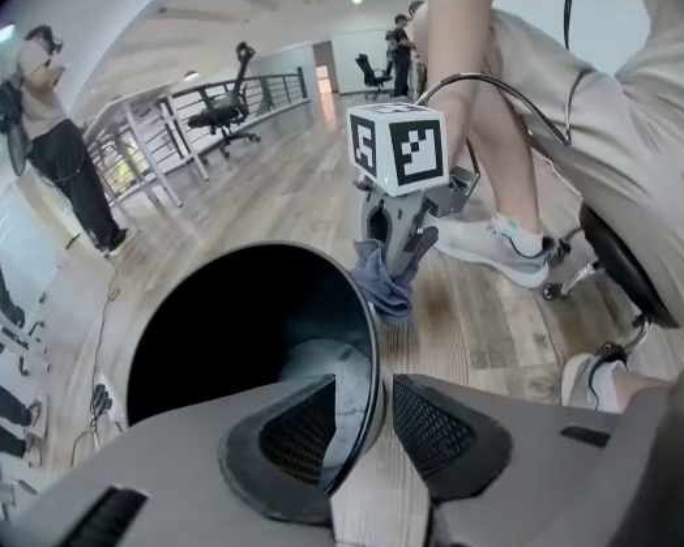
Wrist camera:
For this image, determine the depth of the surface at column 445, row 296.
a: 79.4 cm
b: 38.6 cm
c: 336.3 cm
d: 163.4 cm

b: 38.6 cm

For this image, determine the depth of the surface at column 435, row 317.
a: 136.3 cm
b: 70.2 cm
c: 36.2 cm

c: 36.2 cm

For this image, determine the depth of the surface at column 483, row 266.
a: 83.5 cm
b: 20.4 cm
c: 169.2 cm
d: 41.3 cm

d: 41.3 cm

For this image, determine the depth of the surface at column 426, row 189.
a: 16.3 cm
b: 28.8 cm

a: 16.3 cm

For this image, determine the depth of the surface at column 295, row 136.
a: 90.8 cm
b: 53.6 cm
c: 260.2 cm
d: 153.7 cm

d: 153.7 cm

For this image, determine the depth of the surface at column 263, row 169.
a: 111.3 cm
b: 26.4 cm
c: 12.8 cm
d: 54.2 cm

a: 111.3 cm

